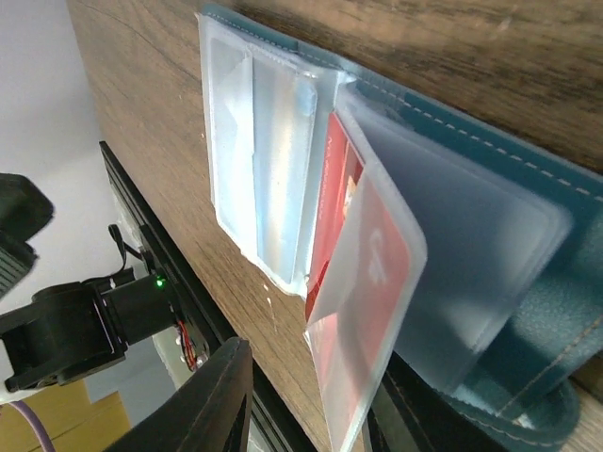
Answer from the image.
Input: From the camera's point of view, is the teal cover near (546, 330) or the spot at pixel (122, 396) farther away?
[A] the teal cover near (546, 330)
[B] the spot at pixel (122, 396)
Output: B
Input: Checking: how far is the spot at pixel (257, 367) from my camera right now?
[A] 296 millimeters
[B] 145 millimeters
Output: A
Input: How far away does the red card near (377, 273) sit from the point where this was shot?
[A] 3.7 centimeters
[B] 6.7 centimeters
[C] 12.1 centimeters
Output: B
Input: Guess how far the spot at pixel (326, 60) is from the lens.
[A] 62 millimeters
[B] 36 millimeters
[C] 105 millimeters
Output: C
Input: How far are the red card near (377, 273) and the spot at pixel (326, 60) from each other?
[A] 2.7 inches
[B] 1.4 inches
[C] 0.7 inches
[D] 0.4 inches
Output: A
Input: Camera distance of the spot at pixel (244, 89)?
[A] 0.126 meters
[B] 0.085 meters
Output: A
